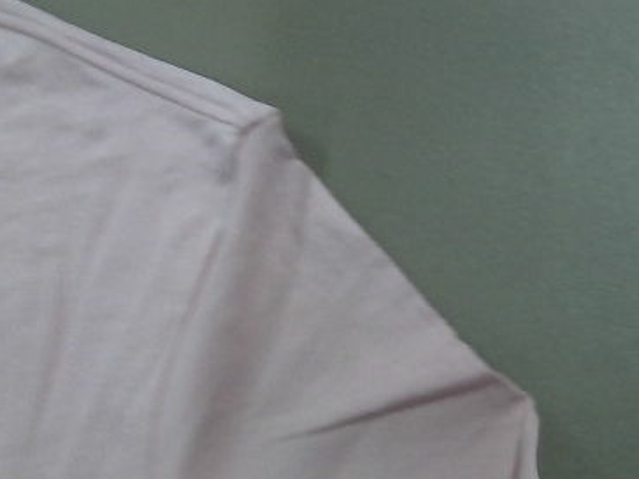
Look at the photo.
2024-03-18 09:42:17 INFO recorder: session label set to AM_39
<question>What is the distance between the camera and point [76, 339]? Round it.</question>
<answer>0.25 m</answer>
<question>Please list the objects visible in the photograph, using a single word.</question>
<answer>Shirt</answer>
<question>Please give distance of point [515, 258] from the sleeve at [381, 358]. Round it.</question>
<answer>0.05 m</answer>
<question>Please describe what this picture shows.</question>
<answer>The picture shows part of a pale, wrinkled shirt, including its shoulder and sleeve, lying against a plain grey-green surface.</answer>
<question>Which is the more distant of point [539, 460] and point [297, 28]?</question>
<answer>Point [297, 28]</answer>
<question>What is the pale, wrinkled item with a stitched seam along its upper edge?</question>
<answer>It is a garment that appears to be a shirt.</answer>
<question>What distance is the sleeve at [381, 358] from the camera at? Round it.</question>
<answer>0.23 m</answer>
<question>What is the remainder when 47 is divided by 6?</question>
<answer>The remainder is 5.</answer>
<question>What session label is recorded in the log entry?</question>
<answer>The recorded session label is AM_39.</answer>
